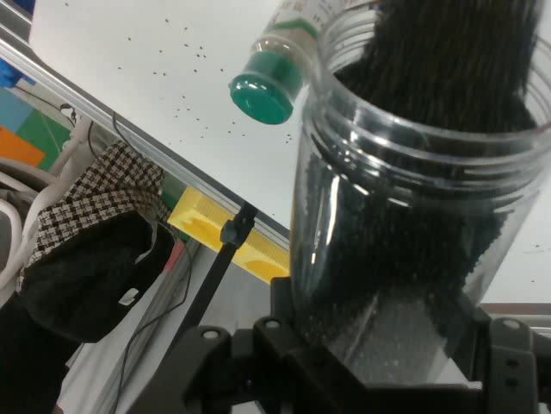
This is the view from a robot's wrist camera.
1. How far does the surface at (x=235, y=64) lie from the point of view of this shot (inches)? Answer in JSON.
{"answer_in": 17.3}
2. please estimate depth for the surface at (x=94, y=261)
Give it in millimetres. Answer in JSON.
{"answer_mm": 1182}
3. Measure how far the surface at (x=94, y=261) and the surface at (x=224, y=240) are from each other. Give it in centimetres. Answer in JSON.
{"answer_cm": 58.3}
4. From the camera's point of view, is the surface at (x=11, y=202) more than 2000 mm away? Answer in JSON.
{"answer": false}
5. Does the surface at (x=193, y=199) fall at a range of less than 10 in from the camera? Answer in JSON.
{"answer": false}
